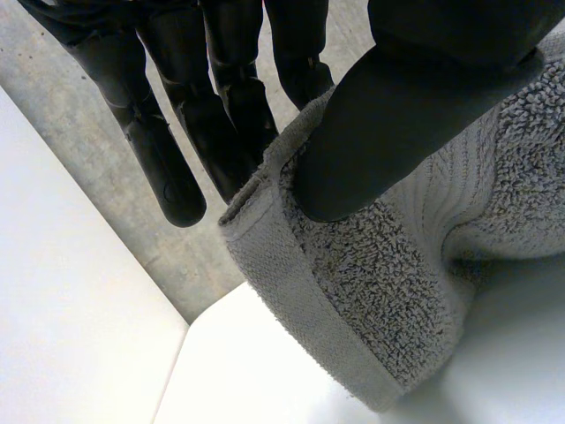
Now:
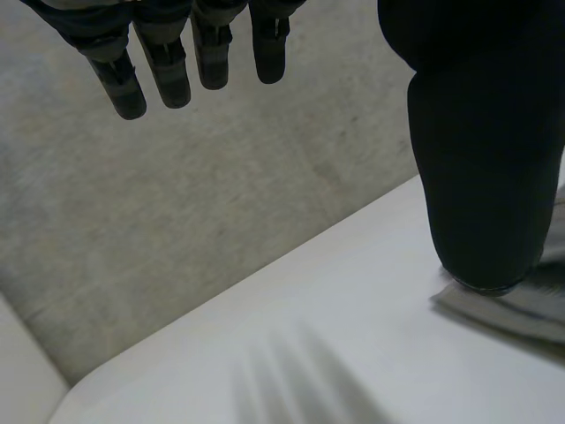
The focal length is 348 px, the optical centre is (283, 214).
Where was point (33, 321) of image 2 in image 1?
[151, 266]
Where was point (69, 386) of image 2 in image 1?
[188, 323]
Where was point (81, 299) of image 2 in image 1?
[188, 246]
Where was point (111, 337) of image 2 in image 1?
[218, 280]
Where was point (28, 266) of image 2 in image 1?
[141, 218]
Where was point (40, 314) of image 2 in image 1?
[155, 261]
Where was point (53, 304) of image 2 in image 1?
[165, 251]
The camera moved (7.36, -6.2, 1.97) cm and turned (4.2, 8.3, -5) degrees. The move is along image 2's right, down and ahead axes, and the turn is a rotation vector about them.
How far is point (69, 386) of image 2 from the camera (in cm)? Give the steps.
Match in image 1: (188, 323)
Lens distortion: small
Without the rotation = (188, 323) rotated by (-4.2, -8.3, 5) degrees = (117, 347)
Parallax in x = 117 - 69 = 48 px
Pixels from centre = 117 - 283 = -166 px
Depth = (focal length * move right - pixels from centre * move ahead) / parallax = (348 * 7.36 - (-166) * 1.97) / 48 = (2561.28 - (-327.02)) / 48 = 2888.3 / 48 = 60.2 cm
